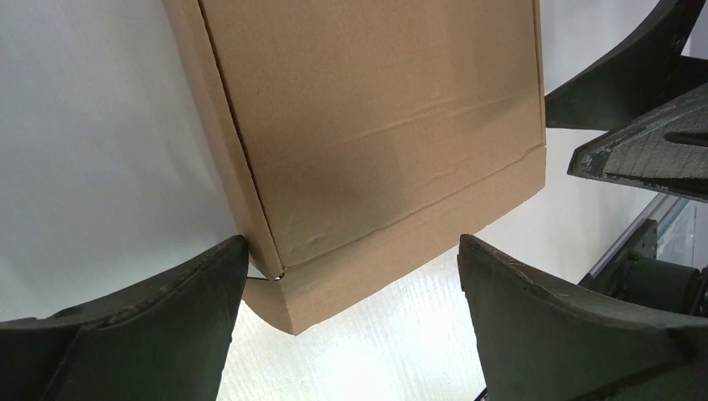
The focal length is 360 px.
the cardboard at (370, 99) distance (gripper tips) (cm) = 6.4
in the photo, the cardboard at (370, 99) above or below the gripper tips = above
